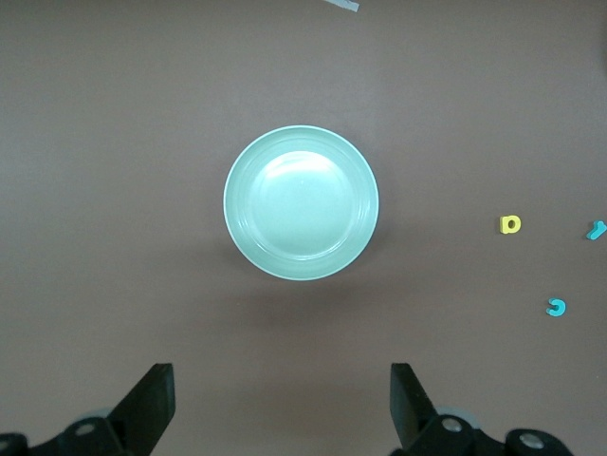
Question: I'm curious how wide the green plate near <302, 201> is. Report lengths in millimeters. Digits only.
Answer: 197

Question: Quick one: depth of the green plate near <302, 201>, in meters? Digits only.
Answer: 0.488

